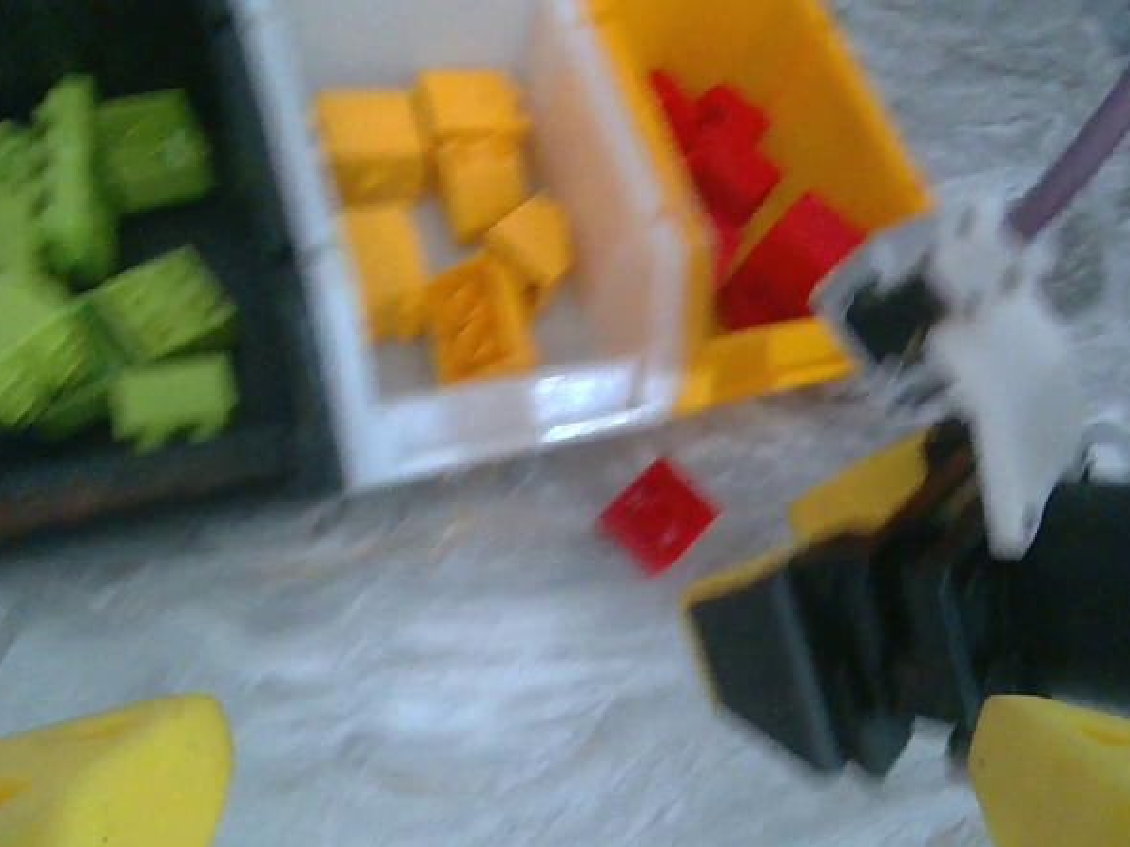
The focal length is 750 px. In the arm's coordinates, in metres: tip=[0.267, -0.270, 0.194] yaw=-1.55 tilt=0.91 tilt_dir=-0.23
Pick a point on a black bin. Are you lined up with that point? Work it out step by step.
Black bin: pixel (137, 46)
Where the gripper would land, going straight down: (441, 772)
Error right in the picture ≈ -0.131 m
Error up in the picture ≈ 0.230 m
Picture right, in the arm's axes = (cos(yaw), sin(yaw)) = (cos(-1.55), sin(-1.55)) = (0.021, -1.000)
Picture up, in the arm's axes = (-sin(yaw), cos(yaw)) = (1.000, 0.021)
Move = error right × picture right + error up × picture up = -0.131 × (0.021, -1.000) + 0.230 × (1.000, 0.021) = (0.227, 0.136) m
Goal = tip + move = (0.267, -0.270) + (0.227, 0.136) = (0.494, -0.134) m
Distance to move = √(0.227² + 0.136²) = 0.265 m
Lined up (within 0.02 m)? 0.265 ≥ 0.02, so no
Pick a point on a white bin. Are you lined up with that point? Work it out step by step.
White bin: pixel (611, 332)
Where the gripper would land, going straight down: (441, 772)
Error right in the picture ≈ 0.049 m
Error up in the picture ≈ 0.161 m
Picture right, in the arm's axes = (cos(yaw), sin(yaw)) = (cos(-1.55), sin(-1.55)) = (0.021, -1.000)
Picture up, in the arm's axes = (-sin(yaw), cos(yaw)) = (1.000, 0.021)
Move = error right × picture right + error up × picture up = 0.049 × (0.021, -1.000) + 0.161 × (1.000, 0.021) = (0.162, -0.046) m
Goal = tip + move = (0.267, -0.270) + (0.162, -0.046) = (0.429, -0.316) m
Distance to move = √(0.162² + (-0.046)²) = 0.168 m
Lined up (within 0.02 m)? 0.168 ≥ 0.02, so no
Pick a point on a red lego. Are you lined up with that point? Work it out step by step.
Red lego: pixel (659, 518)
Where the gripper would land, going straight down: (441, 772)
Error right in the picture ≈ 0.070 m
Error up in the picture ≈ 0.088 m
Picture right, in the arm's axes = (cos(yaw), sin(yaw)) = (cos(-1.55), sin(-1.55)) = (0.021, -1.000)
Picture up, in the arm's axes = (-sin(yaw), cos(yaw)) = (1.000, 0.021)
Move = error right × picture right + error up × picture up = 0.070 × (0.021, -1.000) + 0.088 × (1.000, 0.021) = (0.089, -0.068) m
Goal = tip + move = (0.267, -0.270) + (0.089, -0.068) = (0.356, -0.338) m
Distance to move = √(0.089² + (-0.068)²) = 0.112 m
Lined up (within 0.02 m)? 0.112 ≥ 0.02, so no
